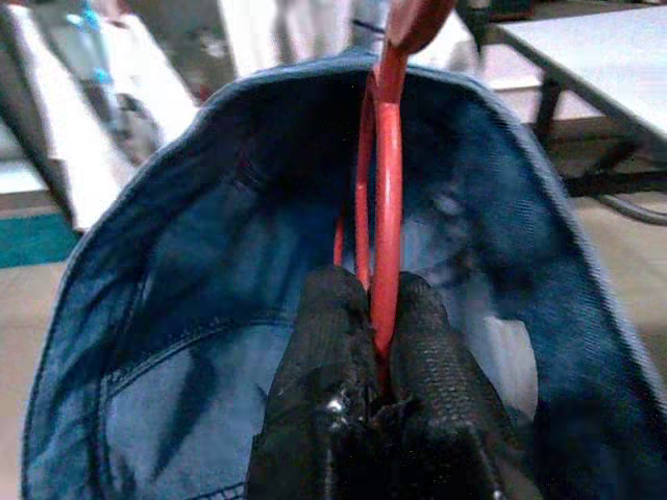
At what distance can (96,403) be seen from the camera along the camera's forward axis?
0.177 m

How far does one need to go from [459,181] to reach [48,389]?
0.173m

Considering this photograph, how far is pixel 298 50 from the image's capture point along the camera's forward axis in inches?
27.79

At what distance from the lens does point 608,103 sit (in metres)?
0.400

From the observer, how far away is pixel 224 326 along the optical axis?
0.204 metres

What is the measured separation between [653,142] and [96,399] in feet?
1.359

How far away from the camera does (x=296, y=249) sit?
7.89 inches

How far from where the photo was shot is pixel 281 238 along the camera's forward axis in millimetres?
198

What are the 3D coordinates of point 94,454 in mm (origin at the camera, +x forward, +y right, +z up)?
(172, -98, -87)

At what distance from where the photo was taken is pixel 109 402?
180 millimetres

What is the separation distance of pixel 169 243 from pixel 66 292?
0.041m

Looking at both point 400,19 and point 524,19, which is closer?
point 400,19

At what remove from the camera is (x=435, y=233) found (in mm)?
170

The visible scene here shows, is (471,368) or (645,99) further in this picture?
(645,99)

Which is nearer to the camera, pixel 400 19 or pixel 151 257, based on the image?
pixel 400 19

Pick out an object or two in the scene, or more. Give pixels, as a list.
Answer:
- red hanger (386, 189)

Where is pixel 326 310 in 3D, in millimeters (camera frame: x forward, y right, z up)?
(71, -1, -11)

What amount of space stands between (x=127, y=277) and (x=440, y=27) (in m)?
0.156
